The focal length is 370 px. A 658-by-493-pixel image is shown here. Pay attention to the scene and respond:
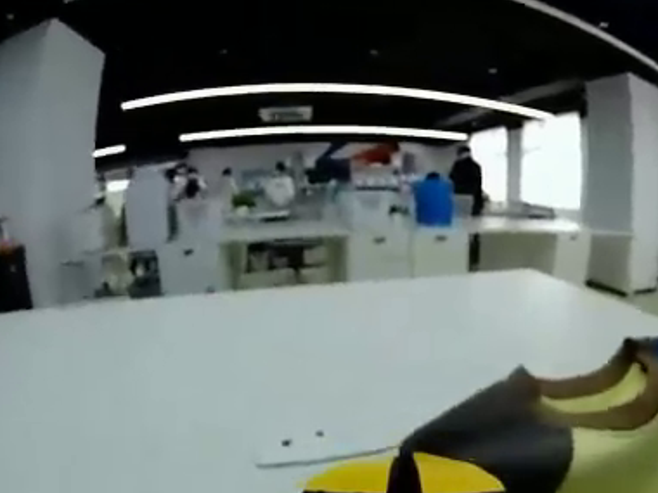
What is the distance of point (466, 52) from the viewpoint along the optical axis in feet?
11.959

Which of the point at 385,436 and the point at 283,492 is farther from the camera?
the point at 385,436

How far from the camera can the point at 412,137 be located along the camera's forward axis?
5833 mm

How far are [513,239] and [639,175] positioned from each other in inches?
72.40

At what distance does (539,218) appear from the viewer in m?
3.548

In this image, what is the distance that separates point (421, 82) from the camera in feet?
15.160

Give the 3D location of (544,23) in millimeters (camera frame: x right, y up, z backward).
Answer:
(1878, 2269, -2610)

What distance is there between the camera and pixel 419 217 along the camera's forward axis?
2505 millimetres

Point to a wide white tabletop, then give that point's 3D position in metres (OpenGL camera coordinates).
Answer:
(92,395), at (-0.327, -0.175, -0.386)

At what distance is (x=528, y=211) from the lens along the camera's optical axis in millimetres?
3808

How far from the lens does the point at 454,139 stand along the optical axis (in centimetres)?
586.8

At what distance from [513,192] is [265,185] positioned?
3.886 meters

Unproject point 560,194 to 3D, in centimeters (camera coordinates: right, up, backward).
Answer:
(320.6, 85.0, -444.0)

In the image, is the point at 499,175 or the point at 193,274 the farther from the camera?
the point at 499,175

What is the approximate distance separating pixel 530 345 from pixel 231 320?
0.506 meters

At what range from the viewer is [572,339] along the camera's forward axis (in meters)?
0.451

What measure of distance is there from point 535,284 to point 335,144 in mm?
5205

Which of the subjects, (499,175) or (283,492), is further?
(499,175)
